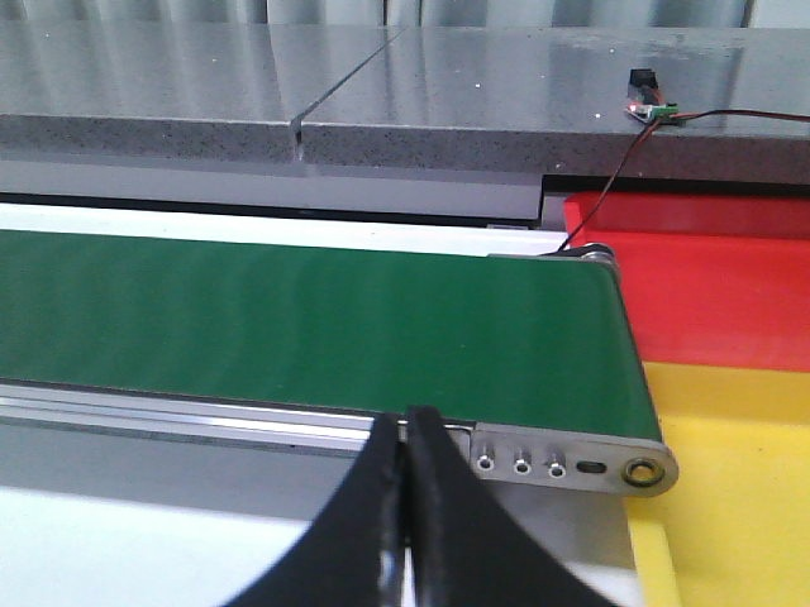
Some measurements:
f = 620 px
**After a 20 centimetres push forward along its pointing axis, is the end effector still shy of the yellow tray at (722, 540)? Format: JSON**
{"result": false}

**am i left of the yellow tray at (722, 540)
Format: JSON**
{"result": true}

